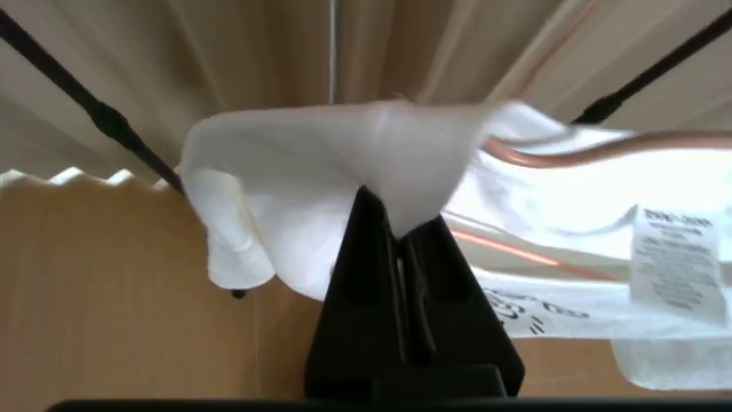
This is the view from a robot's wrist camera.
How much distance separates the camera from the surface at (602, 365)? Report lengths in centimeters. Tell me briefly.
About 126 cm from the camera.
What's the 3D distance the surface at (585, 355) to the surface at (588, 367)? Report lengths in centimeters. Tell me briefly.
4 cm or so.
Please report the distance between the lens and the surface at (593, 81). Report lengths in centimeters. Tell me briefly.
78 cm.
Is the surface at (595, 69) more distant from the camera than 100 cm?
No
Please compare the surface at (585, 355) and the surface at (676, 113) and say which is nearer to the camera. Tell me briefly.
It's the surface at (676, 113).
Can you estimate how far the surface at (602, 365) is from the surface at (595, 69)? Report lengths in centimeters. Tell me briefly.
Around 103 cm, point to point.
